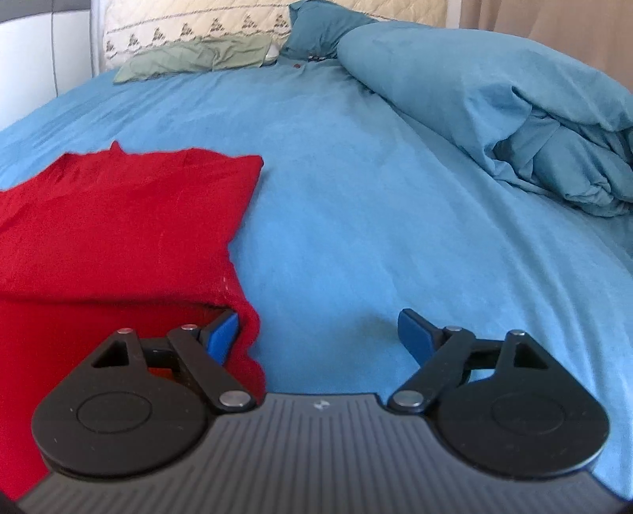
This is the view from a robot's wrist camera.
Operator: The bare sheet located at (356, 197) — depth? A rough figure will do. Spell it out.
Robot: twenty-five centimetres
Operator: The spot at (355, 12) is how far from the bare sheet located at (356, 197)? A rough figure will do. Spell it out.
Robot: one hundred forty-four centimetres
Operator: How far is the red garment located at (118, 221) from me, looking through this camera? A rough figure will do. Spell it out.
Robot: twenty centimetres
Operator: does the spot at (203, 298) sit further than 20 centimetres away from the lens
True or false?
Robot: false
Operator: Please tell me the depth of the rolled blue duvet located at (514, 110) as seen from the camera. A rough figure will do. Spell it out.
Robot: twenty-seven centimetres
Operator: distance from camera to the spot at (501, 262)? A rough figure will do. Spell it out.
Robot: twenty centimetres
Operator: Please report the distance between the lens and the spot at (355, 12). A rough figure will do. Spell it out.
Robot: one hundred twelve centimetres
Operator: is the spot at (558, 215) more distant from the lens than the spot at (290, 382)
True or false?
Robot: true
